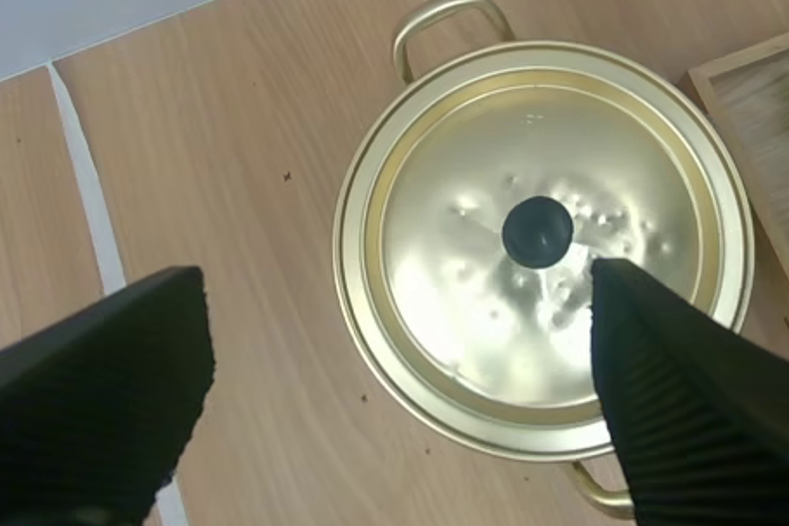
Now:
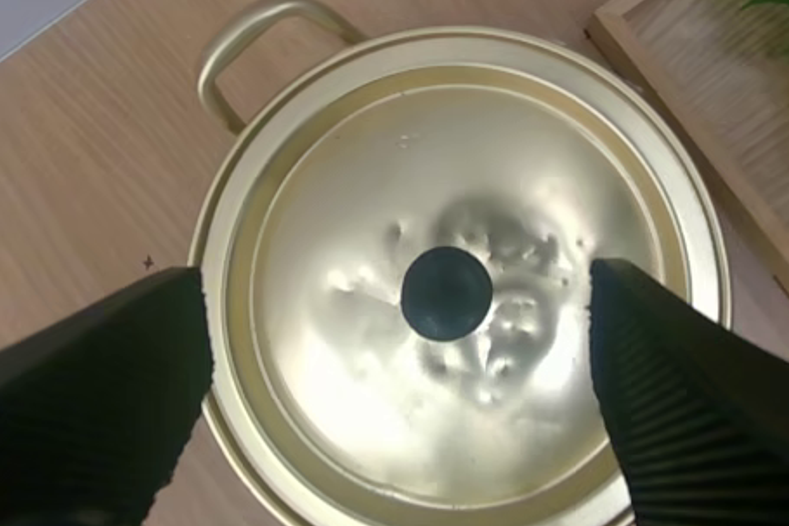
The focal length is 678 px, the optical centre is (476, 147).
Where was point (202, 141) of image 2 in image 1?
[354, 95]
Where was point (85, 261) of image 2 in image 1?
[240, 163]
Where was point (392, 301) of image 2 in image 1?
[494, 229]
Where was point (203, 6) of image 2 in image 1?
out of view
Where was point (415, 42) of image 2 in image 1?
[555, 50]
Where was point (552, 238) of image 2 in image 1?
[624, 215]
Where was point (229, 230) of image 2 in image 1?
[387, 148]
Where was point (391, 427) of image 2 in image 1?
[467, 325]
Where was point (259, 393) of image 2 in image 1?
[375, 274]
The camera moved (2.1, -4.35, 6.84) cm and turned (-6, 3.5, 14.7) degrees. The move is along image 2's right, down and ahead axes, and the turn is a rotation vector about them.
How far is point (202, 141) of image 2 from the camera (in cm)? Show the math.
Same point in image 1: (354, 95)
Lens distortion: small
With the camera's turn undone = (354, 95) rotated by (6, -3.5, -14.7) degrees = (291, 61)
Disparity in x = 291 - 202 = 89 px
Pixels from centre = 291 - 476 = -185 px
Depth = (focal length * move right - pixels from centre * move ahead) / disparity = (678 * 2.1 - (-185) * 6.84) / 89 = (1423.8 - (-1265.4)) / 89 = 2689.2 / 89 = 30.2 cm
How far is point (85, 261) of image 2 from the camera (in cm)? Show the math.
Same point in image 1: (240, 163)
Lens distortion: small
With the camera's turn undone = (240, 163) rotated by (6, -3.5, -14.7) degrees = (196, 158)
Disparity in x = 196 - 85 = 111 px
Pixels from centre = 196 - 476 = -280 px
Depth = (focal length * move right - pixels from centre * move ahead) / disparity = (678 * 2.1 - (-280) * 6.84) / 111 = (1423.8 - (-1915.2)) / 111 = 3339 / 111 = 30.1 cm
